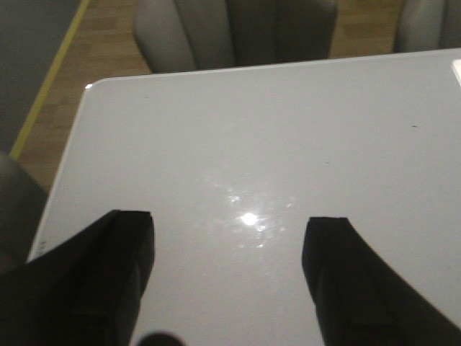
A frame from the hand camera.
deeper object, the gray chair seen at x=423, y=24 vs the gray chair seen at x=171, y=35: The gray chair seen at x=171, y=35.
